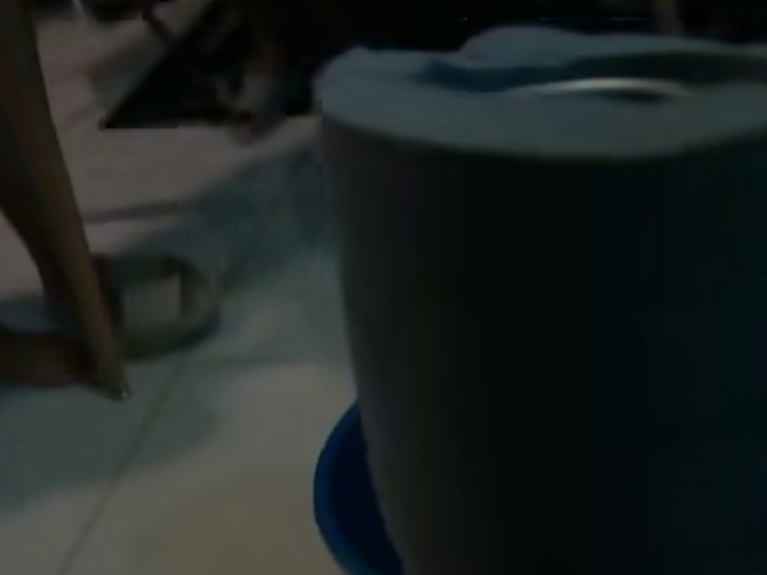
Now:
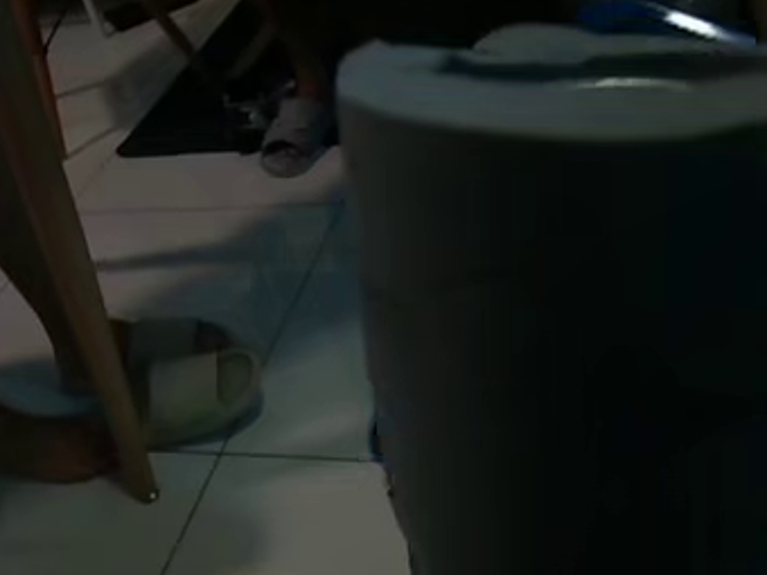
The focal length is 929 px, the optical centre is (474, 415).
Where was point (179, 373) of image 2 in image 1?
[148, 292]
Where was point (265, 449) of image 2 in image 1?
[221, 356]
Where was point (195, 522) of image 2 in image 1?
[159, 413]
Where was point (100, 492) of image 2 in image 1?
[79, 394]
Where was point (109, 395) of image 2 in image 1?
[86, 303]
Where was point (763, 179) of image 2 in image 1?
on the gripper
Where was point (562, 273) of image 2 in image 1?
on the gripper
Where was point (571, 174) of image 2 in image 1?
on the gripper
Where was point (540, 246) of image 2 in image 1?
on the gripper
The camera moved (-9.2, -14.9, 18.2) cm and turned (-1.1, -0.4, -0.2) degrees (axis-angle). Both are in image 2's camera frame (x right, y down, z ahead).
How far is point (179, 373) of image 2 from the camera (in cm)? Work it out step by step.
Match in image 1: (148, 292)
Lens distortion: small
With the camera's turn undone = (148, 292) rotated by (1.1, 0.4, 0.2) degrees = (155, 273)
Disparity in y = 273 - 373 = -100 px
Pixels from centre = 273 - 415 = -142 px
Depth = (focal length · move down - pixels from centre · move ahead) / disparity = (929 · (-14.9) - (-142) · 18.2) / (-100) = (-13842.1 - (-2584.4)) / (-100) = -11257.7 / (-100) = 112.6 cm
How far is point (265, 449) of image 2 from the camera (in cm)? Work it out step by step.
Match in image 1: (221, 356)
Lens distortion: small
With the camera's turn undone = (221, 356) rotated by (1.1, 0.4, 0.2) degrees = (228, 337)
Disparity in y = 337 - 449 = -112 px
Pixels from centre = 337 - 415 = -78 px
Depth = (focal length · move down - pixels from centre · move ahead) / disparity = (929 · (-14.9) - (-78) · 18.2) / (-112) = (-13842.1 - (-1419.6)) / (-112) = -12422.5 / (-112) = 110.9 cm
